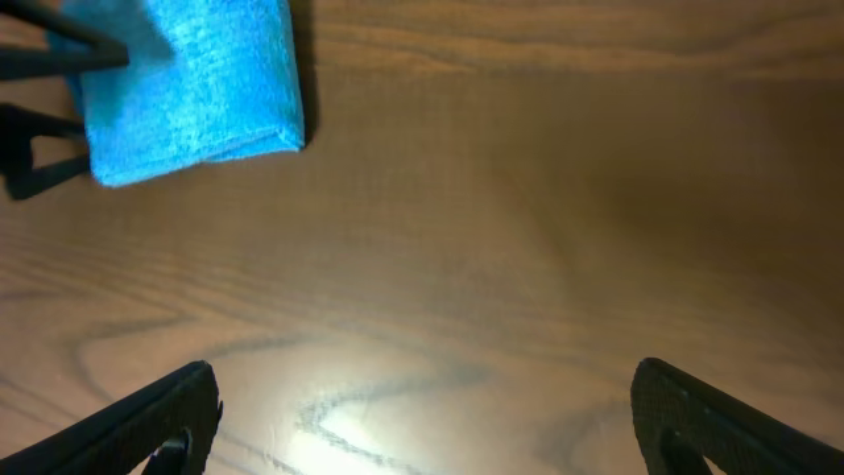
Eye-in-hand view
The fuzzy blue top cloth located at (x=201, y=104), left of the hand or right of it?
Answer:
left
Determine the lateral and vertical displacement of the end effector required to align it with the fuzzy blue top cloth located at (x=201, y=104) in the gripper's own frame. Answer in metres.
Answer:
left by 0.138m, up by 0.035m
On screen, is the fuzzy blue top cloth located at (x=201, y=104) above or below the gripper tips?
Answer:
above
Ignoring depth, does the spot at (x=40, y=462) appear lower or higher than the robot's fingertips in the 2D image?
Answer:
lower
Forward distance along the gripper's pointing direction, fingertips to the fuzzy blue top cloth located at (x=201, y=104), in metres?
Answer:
0.205m
